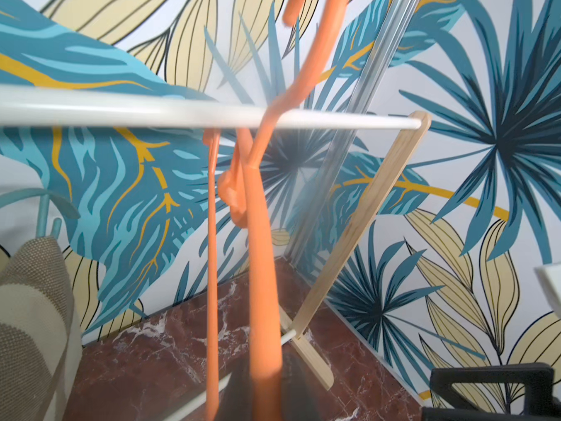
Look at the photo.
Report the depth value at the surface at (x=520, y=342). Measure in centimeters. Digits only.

51.2

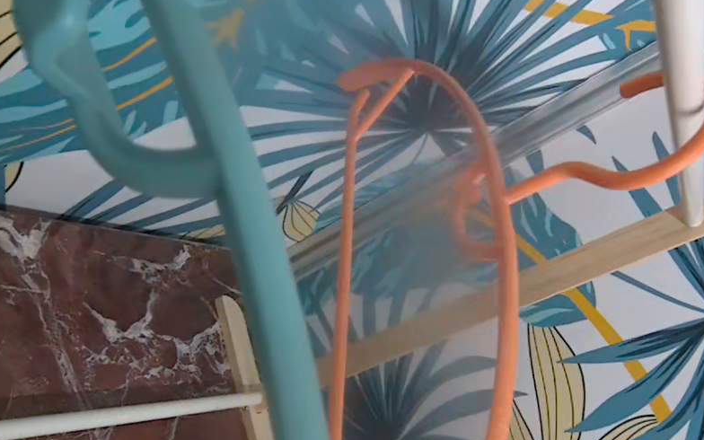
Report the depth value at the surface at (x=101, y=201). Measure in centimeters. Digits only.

56.2

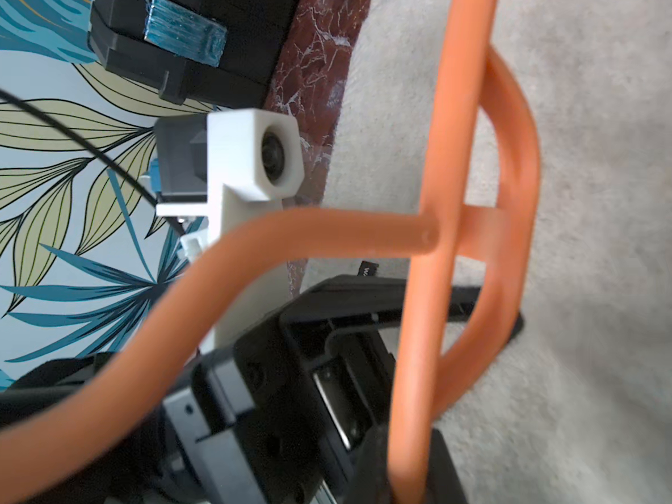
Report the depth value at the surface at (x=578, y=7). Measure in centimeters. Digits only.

14.4

